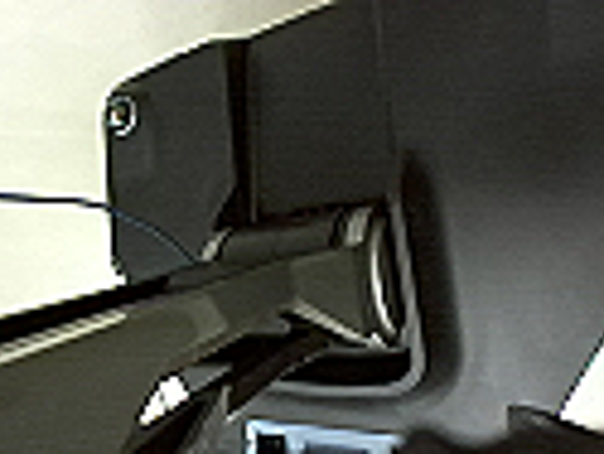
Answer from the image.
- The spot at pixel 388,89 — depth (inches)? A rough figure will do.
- about 16 inches
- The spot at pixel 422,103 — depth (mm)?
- about 403 millimetres
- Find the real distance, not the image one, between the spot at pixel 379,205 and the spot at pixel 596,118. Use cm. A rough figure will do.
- about 19 centimetres
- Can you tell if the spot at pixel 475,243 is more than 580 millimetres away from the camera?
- no
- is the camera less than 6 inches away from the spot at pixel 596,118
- no
